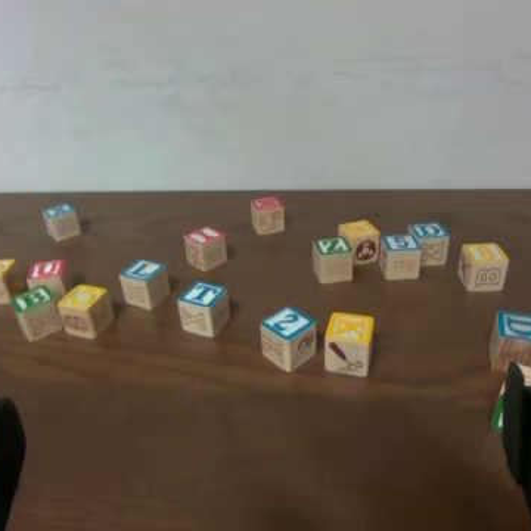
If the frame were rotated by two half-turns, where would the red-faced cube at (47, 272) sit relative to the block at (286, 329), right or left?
Left
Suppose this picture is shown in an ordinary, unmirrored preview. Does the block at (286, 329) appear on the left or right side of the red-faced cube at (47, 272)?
Right
